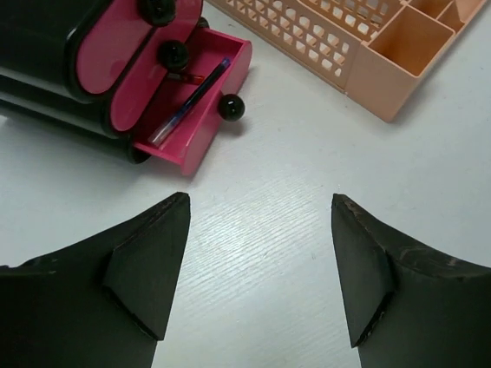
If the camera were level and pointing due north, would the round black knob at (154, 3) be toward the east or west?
west
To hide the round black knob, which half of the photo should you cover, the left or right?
left
